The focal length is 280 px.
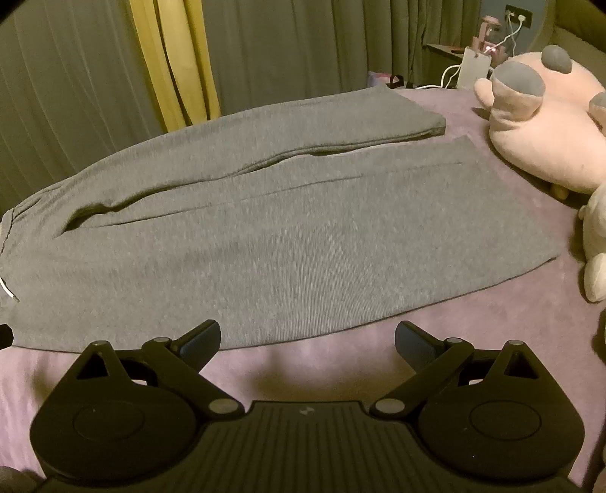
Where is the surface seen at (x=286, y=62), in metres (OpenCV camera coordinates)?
(-0.087, -0.884, 1.049)

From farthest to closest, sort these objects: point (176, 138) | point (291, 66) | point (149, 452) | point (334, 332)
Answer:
point (291, 66) > point (176, 138) > point (334, 332) > point (149, 452)

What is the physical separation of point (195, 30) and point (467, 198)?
3.930ft

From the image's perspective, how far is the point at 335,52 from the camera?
1.05 metres

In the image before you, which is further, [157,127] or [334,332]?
[157,127]

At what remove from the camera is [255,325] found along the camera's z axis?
23.0 centimetres

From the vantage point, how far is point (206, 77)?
0.99m

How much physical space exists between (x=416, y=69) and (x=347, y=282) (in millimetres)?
1554

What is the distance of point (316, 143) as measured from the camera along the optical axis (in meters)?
0.39

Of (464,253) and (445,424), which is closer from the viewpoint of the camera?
(445,424)

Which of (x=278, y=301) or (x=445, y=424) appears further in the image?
(x=278, y=301)

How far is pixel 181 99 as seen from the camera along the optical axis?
102.4cm

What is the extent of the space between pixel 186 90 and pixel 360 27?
2.786 feet

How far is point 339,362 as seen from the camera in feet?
0.69

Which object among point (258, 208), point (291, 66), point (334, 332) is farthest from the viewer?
point (291, 66)

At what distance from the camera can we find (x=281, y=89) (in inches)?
45.31

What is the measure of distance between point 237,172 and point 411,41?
1.41m

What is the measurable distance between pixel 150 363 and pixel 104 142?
1.44 metres

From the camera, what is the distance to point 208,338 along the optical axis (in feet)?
0.37

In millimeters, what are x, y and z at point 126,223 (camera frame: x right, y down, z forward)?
(-248, -48, 329)

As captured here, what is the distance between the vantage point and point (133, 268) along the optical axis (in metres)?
0.27

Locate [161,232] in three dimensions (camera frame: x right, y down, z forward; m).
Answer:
(-0.172, -0.030, 0.304)

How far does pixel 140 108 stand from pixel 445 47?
154.8 centimetres
